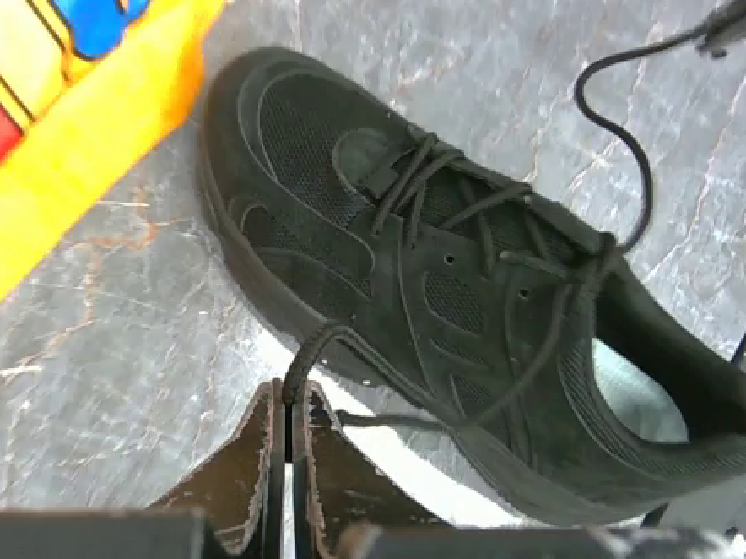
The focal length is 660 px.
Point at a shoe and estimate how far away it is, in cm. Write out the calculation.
Location: (441, 284)
Edge pixels: (218, 236), (735, 366)
Apparent size = sqrt((735 - 218)^2 + (366 - 236)^2) = 533 px
Actual size: about 22.3 cm
Distance = focal length * actual size / apparent size = 660 * 22.3 / 533 = 27.6 cm
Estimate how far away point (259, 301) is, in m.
0.31
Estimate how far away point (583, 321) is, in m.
0.24
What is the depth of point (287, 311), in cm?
30.1
